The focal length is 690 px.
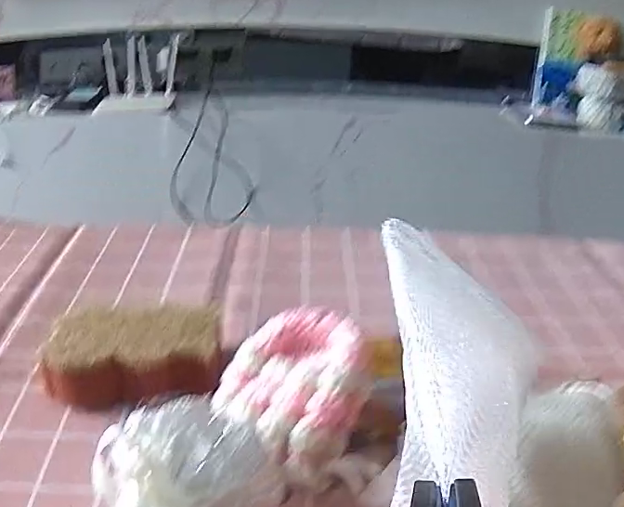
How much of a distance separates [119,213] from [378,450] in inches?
58.18

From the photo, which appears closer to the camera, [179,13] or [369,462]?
[369,462]

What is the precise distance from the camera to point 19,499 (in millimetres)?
342

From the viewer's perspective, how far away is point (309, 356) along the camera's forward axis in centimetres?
36.6

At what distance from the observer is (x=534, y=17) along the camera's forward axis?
173.3cm

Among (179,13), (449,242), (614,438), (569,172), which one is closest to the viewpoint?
(614,438)

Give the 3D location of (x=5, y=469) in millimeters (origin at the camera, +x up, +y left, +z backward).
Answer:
(-117, 184, -363)

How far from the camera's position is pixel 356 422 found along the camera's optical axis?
348 millimetres

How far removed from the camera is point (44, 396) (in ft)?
1.411

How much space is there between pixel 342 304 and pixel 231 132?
116.2cm

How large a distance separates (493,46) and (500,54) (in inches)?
1.16

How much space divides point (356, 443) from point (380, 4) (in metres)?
1.583

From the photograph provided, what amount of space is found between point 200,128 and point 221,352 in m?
1.268

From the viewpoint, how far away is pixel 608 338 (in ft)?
1.639

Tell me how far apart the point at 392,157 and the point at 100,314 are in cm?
126.8

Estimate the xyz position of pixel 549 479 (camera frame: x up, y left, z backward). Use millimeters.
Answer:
(-102, -105, -288)

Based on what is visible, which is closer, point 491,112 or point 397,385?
point 397,385

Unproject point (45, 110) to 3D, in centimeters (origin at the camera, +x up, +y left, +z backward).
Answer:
(38.4, 71.3, -171.1)

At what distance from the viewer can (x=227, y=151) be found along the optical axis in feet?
5.433

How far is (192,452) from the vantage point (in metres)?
0.296

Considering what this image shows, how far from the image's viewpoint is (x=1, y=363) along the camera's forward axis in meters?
0.463

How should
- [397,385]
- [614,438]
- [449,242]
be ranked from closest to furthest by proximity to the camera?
[614,438], [397,385], [449,242]

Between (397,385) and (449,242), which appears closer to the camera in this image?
(397,385)
